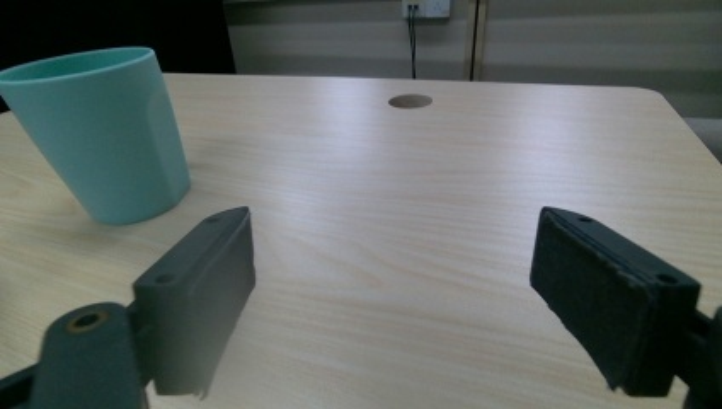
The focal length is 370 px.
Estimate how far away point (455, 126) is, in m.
0.346
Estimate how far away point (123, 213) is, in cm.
24.6
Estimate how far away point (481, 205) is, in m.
0.236
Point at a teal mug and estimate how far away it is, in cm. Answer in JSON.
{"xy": [85, 97], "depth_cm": 20.0}
